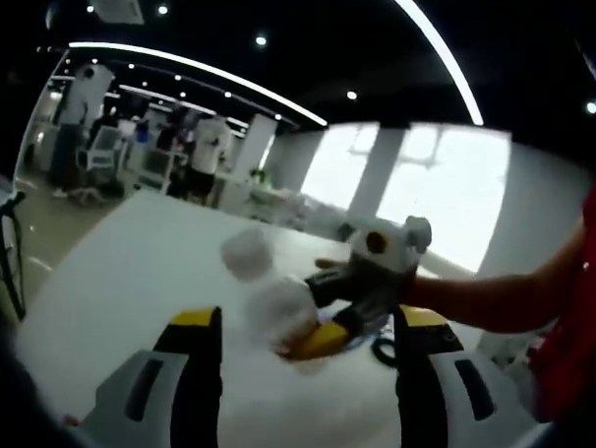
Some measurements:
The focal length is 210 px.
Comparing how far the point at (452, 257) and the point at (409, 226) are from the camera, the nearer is the point at (409, 226).
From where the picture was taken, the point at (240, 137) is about 545.9 centimeters away.
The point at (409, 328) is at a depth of 8.1 centimeters.
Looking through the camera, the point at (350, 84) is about 286.3 centimeters away.
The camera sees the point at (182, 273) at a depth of 43.0 centimeters.
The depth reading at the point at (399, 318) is 9.6 centimeters.
